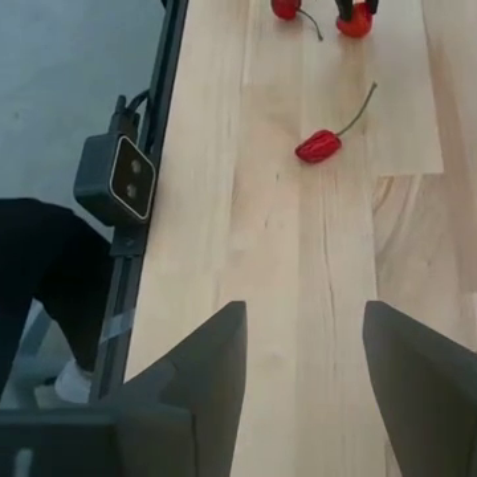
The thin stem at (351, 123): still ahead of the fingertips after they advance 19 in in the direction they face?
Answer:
No.
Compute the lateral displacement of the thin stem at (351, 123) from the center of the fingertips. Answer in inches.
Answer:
1.8 in to the right.
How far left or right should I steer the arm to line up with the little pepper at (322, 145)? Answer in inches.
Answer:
0.9 in to the right.
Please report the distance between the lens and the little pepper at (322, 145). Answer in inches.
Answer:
11.2 in.
